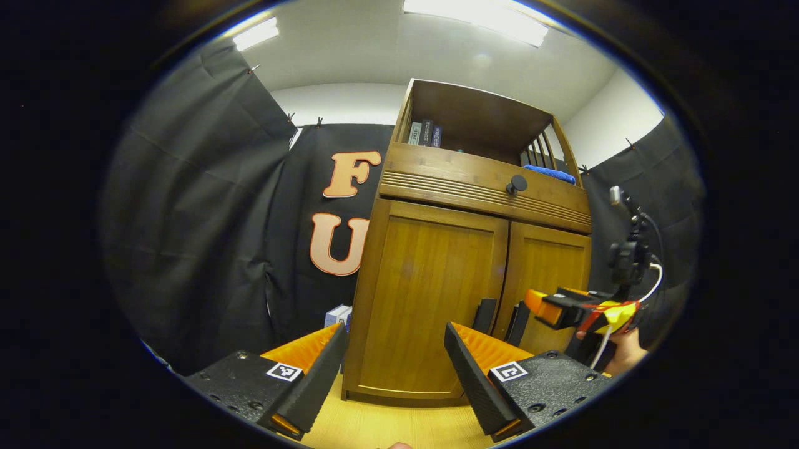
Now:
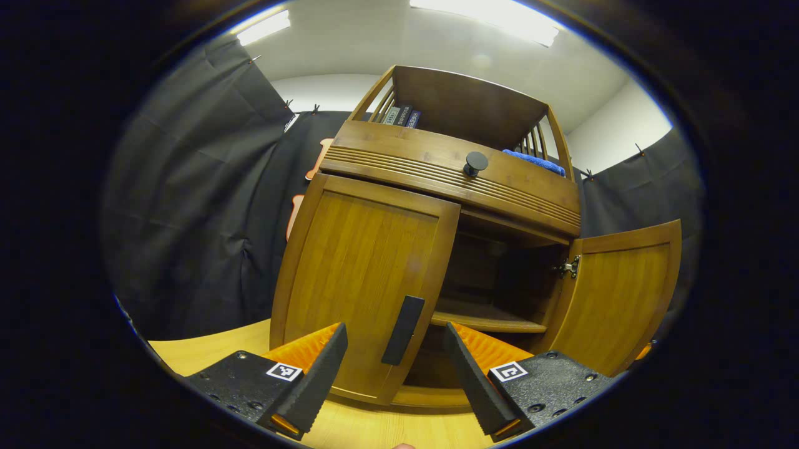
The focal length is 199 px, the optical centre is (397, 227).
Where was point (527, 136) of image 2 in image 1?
[533, 142]
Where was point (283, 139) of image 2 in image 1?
[290, 155]
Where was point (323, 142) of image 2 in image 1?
[336, 157]
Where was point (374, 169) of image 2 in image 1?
[434, 194]
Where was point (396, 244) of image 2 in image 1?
[463, 259]
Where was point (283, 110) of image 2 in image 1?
[286, 124]
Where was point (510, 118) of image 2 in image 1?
[519, 128]
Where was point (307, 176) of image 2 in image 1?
[325, 193]
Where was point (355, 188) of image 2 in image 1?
[421, 212]
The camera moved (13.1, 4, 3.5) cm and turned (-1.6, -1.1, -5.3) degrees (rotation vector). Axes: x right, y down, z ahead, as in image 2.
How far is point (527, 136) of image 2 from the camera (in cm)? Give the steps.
In image 1: (533, 142)
Lens distortion: too large to triangulate
Estimated depth ≈ 64.7 cm
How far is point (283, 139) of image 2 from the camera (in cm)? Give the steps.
In image 1: (290, 155)
Lens distortion: too large to triangulate
Estimated depth ≈ 98.1 cm
